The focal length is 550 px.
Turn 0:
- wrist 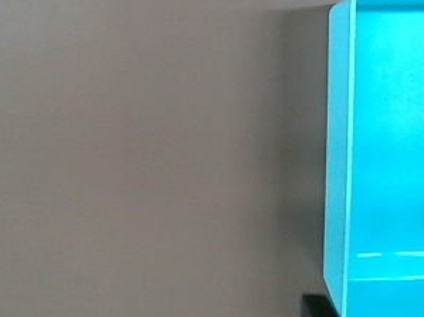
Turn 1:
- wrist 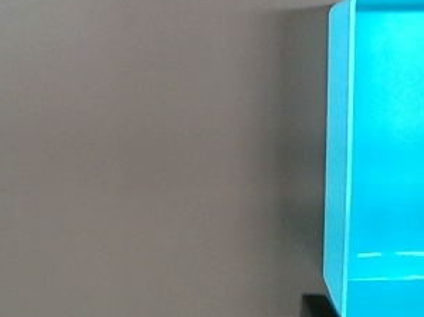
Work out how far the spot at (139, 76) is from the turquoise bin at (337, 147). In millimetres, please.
206
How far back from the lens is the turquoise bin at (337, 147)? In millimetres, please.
518
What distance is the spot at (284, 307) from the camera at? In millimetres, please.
610
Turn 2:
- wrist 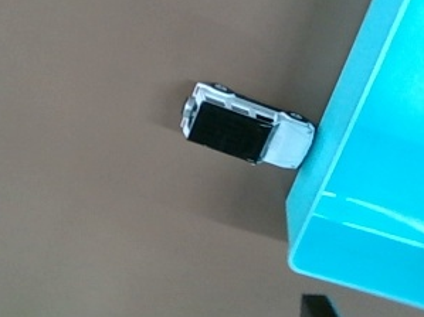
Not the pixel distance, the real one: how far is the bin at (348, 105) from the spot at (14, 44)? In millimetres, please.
311
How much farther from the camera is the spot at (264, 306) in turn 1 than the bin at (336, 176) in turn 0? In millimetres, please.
83
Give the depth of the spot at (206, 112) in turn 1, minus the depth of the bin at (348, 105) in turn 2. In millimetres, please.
123
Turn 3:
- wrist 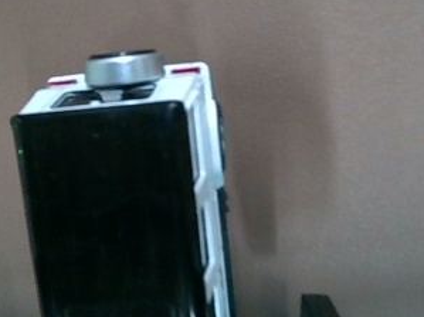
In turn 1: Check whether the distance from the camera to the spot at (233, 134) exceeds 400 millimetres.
Yes
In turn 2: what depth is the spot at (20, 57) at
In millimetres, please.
512
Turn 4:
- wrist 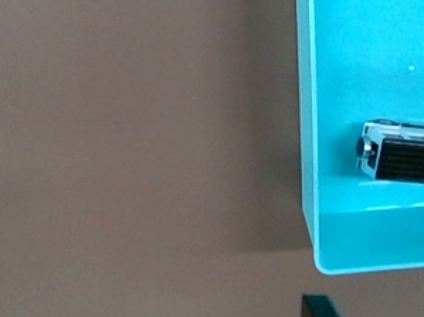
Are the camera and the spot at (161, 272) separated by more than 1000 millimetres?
No
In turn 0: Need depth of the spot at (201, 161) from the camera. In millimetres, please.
571
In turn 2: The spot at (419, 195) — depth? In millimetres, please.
567
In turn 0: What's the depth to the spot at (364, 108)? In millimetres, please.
564
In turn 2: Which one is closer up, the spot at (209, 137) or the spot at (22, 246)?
spot at (209, 137)
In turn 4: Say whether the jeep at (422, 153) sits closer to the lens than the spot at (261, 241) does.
Yes
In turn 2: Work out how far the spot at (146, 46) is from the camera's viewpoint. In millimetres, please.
510
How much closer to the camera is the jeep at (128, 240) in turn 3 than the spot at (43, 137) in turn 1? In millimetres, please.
436
